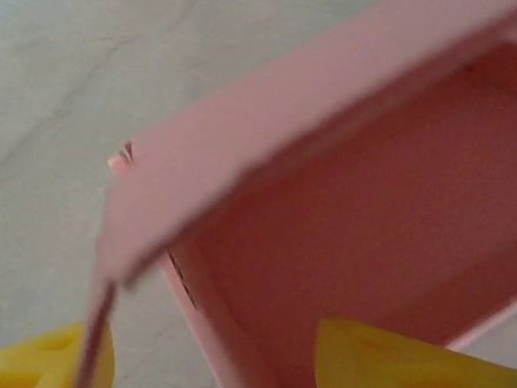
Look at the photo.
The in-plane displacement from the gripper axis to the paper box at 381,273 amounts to 5.5 cm right and 2.4 cm down.
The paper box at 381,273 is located 7.9 cm from the end effector's fingertips.
